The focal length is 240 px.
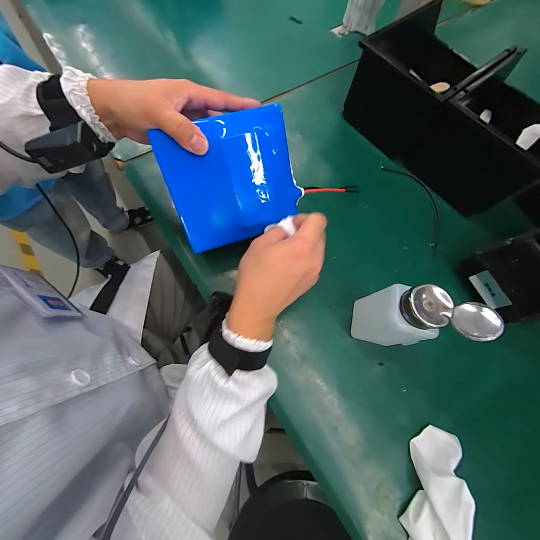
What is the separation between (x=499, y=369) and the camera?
319 mm

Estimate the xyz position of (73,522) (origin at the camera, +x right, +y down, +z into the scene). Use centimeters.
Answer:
(-14.0, 18.0, 16.9)

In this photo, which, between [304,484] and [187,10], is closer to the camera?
[304,484]

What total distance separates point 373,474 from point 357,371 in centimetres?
11.0

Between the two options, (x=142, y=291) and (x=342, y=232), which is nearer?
(x=342, y=232)

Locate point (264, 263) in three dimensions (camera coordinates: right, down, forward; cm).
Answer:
(-0.5, -0.6, 23.3)

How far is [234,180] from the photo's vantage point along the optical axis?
27.0 cm

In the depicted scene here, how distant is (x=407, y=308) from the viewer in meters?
0.221

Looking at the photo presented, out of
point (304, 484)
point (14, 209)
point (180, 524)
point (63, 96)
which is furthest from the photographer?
point (14, 209)

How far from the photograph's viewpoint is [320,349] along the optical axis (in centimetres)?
32.1

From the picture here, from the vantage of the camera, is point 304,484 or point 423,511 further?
point 304,484

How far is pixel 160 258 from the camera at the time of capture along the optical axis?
1.701ft

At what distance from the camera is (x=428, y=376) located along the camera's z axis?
312mm

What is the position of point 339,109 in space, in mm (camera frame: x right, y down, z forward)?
(132, -303, 448)

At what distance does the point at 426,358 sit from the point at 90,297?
586 mm

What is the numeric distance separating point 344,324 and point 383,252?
0.440 ft

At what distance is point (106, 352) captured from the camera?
30.6 cm

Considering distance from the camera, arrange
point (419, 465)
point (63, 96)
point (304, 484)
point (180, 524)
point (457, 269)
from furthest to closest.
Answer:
point (304, 484) → point (457, 269) → point (419, 465) → point (63, 96) → point (180, 524)

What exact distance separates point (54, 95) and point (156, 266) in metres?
0.323

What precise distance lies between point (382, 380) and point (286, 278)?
0.204 m

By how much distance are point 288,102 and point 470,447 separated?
1.932ft

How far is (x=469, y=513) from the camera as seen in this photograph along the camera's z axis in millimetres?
246

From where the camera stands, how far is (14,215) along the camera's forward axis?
54.9cm
